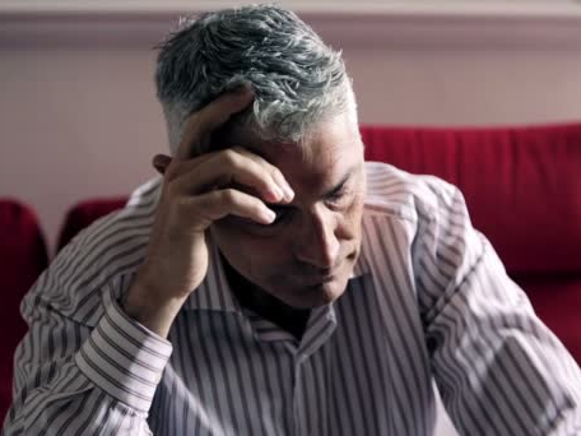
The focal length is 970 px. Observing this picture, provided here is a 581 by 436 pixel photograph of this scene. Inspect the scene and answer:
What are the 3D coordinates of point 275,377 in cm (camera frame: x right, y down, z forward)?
(-2, 21, 126)

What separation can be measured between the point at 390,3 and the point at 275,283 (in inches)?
35.7

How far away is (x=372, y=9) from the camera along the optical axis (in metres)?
1.85

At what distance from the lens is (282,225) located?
1.09 meters

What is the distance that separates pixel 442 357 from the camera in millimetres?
1247

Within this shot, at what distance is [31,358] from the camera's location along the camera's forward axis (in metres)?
1.23

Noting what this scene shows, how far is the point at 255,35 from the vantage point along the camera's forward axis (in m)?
1.03

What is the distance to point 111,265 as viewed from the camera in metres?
1.26

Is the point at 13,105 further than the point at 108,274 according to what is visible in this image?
Yes

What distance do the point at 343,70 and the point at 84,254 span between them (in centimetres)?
45

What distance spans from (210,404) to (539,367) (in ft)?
1.37

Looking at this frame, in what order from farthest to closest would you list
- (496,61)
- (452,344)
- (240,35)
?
(496,61) → (452,344) → (240,35)

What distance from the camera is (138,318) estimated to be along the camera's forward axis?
1105 mm

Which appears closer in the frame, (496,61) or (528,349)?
(528,349)

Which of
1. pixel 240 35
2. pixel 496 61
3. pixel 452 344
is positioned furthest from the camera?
pixel 496 61

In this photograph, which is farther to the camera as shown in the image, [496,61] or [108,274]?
[496,61]

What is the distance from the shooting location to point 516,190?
1.60m

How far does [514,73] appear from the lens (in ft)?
6.35

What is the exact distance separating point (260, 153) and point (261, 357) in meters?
0.33

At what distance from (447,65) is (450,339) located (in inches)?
33.3

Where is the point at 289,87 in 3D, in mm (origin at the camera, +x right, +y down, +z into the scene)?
(-1, -137, 1016)

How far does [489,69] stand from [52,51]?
2.85 feet

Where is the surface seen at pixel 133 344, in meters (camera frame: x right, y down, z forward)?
(-0.18, 0.14, 1.09)
